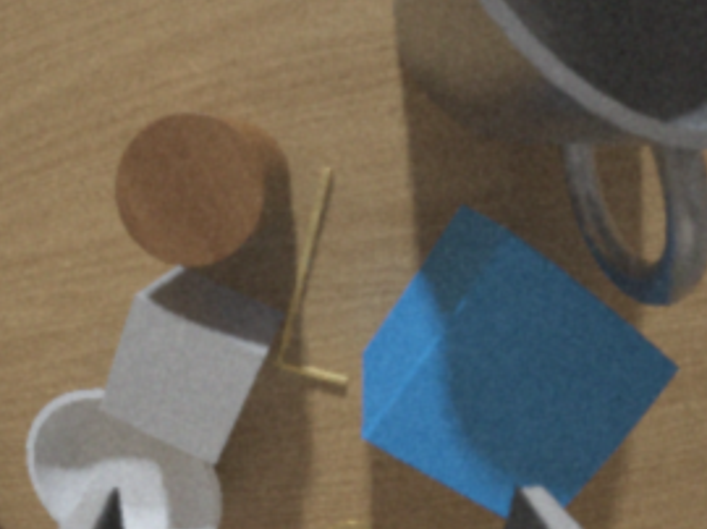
At what distance from the camera does the block at (504, 370) appear? [m] around 0.117 metres
At what distance from the camera does the hex key at (299, 286) appear? [m] around 0.170 metres
At what distance from the camera does the bowl at (132, 462) appear? [m] around 0.184 metres
At what distance from the camera does pixel (600, 394) appear? [m] around 0.118 metres
At what distance from the camera does the cylinder at (200, 187) appear? [m] around 0.122 metres
At what distance from the camera does the cube at (189, 360) appear? [m] around 0.138 metres
Work out how far pixel (514, 354) is from the camera's viewpoint. [m] around 0.116 metres
